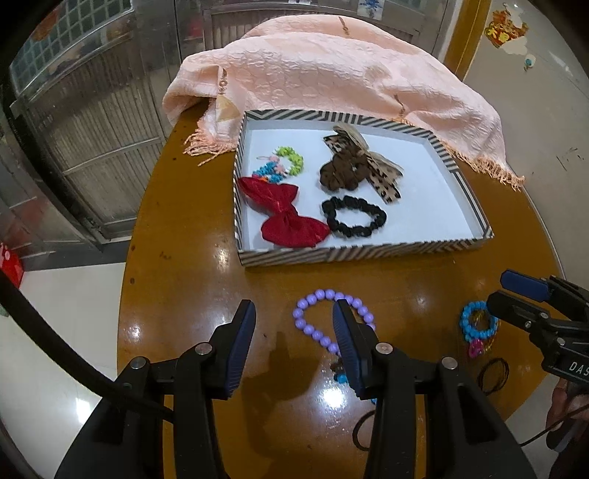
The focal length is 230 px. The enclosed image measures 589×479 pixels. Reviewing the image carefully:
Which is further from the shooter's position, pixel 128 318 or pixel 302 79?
pixel 302 79

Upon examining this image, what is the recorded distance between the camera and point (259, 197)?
222 millimetres

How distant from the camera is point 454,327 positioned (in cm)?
20.0

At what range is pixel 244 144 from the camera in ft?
0.860

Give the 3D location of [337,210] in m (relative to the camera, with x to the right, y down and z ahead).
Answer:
(0.048, -0.043, 0.254)

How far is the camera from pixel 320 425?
0.153 m

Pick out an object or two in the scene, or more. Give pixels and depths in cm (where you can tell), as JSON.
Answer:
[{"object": "purple bead bracelet", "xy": [330, 320]}, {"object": "red bow", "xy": [284, 216], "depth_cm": 20.9}]

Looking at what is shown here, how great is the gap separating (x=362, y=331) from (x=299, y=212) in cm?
17.7

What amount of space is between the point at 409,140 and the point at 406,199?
0.160 meters

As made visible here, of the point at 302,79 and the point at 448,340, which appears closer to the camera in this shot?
the point at 448,340

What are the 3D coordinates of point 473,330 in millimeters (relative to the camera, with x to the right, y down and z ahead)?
(206, 96, 188)

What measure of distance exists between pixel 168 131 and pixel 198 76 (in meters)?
0.507

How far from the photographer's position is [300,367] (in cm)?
17.8

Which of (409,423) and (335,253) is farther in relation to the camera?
(335,253)

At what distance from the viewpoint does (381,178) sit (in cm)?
26.9

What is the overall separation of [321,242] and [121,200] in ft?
3.649

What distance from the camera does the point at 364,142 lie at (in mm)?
276

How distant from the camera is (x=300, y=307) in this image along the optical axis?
19.8 centimetres
